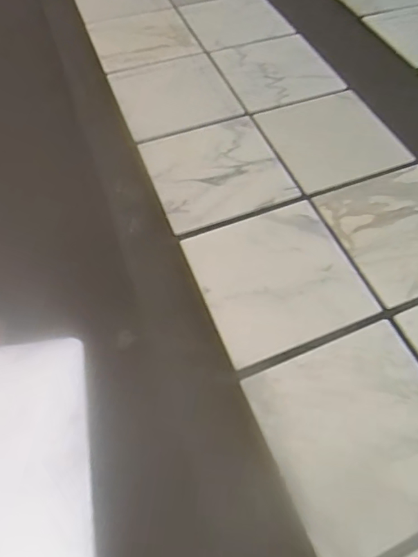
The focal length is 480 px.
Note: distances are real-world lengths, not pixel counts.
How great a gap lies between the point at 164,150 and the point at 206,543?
2.570 ft

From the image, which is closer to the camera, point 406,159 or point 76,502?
point 76,502

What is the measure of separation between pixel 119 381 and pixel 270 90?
80.2cm

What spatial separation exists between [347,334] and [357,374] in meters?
0.071

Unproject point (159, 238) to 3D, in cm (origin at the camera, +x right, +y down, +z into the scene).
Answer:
(-10.2, -8.4, 99.7)

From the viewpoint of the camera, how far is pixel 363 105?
1.129m

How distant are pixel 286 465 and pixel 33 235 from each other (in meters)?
1.435

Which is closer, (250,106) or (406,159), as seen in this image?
(406,159)

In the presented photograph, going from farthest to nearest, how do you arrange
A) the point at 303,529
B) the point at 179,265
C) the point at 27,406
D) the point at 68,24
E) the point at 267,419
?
the point at 68,24 → the point at 179,265 → the point at 267,419 → the point at 303,529 → the point at 27,406

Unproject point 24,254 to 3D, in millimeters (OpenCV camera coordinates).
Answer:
(-708, -98, 1883)

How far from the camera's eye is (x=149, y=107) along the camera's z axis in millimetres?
1195

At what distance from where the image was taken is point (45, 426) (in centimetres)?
44.3

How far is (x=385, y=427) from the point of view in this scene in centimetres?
77.8

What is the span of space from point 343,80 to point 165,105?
0.460 m

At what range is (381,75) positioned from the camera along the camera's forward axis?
1232 mm

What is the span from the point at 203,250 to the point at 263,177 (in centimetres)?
22.6

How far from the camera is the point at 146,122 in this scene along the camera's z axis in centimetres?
117.6

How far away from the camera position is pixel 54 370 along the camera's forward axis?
444mm

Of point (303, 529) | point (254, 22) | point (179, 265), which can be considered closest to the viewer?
point (303, 529)

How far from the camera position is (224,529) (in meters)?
0.734

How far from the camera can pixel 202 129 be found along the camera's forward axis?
111.9cm

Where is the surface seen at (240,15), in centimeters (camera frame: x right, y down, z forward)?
(9.3, -77.6, 133.9)

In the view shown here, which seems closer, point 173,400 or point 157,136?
point 173,400
